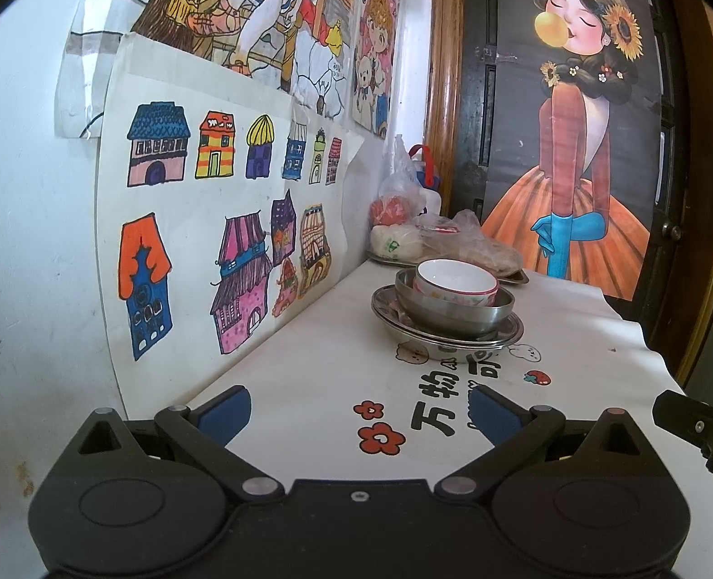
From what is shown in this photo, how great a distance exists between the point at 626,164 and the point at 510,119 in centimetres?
41.1

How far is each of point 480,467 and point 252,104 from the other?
26.8 cm

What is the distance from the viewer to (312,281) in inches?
15.68

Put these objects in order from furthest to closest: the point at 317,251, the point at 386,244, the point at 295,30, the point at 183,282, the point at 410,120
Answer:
1. the point at 410,120
2. the point at 386,244
3. the point at 317,251
4. the point at 295,30
5. the point at 183,282

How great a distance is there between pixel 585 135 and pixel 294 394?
1.065 metres

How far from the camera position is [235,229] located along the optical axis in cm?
24.5

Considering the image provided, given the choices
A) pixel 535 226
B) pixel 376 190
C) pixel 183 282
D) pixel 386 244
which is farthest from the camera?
pixel 535 226

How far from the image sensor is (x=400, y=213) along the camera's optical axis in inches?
24.38

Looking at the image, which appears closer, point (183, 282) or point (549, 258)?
point (183, 282)

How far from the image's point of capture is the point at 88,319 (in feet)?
0.429

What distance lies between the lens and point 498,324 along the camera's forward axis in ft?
1.002

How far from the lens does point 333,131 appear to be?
1.285 feet

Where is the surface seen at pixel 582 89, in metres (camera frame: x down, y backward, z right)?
(-0.626, -0.727, 0.685)

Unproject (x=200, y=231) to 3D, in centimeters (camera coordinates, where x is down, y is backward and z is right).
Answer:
(-4.0, -20.8, -10.5)

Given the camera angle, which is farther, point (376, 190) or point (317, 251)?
point (376, 190)

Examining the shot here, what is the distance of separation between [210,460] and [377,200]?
2.008 ft

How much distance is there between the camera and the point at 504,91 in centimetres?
80.8

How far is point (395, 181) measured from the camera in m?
0.641

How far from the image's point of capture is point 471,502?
51mm

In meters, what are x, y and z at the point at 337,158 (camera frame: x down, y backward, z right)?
(-0.174, -0.426, -0.026)

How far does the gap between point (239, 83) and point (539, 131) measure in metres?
0.931

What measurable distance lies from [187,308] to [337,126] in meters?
0.307

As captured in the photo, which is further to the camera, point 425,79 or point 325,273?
point 425,79
